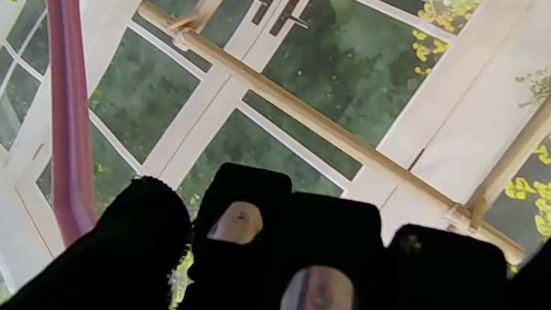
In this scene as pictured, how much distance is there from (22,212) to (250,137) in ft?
1.634

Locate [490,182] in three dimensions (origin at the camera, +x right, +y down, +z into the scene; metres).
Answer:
(0.167, 0.022, 0.315)

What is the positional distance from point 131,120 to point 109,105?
0.223ft

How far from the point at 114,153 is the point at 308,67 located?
381mm

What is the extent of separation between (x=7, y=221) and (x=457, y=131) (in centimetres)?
81.2

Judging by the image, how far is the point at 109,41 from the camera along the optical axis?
0.775 metres

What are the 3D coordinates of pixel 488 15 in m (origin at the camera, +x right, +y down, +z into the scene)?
(0.252, -0.165, 0.486)

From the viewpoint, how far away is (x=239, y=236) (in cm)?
10.2

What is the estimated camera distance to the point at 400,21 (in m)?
0.530

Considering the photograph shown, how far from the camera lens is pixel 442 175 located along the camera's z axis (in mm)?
475

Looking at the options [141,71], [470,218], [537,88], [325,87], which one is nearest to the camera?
[470,218]

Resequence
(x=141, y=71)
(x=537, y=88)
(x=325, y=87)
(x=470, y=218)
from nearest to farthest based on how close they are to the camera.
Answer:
(x=470, y=218)
(x=537, y=88)
(x=325, y=87)
(x=141, y=71)

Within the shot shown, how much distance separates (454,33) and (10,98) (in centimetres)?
83.6

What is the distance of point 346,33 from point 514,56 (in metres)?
0.205

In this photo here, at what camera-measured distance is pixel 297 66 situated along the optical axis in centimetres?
59.0

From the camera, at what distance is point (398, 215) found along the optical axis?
48.5 cm

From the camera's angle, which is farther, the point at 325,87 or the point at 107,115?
the point at 107,115

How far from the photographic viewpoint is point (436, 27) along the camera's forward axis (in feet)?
1.665

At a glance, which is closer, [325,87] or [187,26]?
[187,26]

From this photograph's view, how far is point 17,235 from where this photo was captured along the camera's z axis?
30.06 inches

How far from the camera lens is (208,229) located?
0.104m

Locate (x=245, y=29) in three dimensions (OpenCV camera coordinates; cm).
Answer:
(-4.7, -19.8, 64.9)

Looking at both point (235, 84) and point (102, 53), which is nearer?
point (235, 84)
